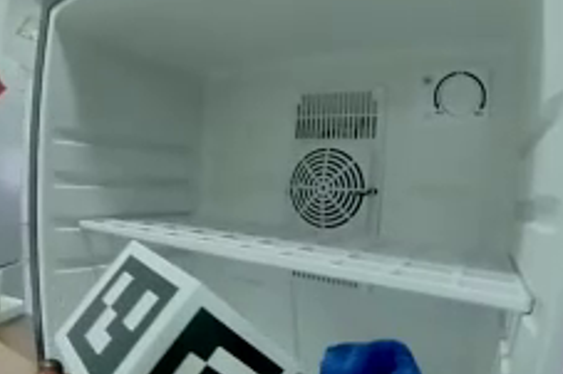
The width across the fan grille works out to 3.1 inches.
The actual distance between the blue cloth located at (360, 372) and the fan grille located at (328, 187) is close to 7.4 inches.
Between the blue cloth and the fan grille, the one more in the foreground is the blue cloth.
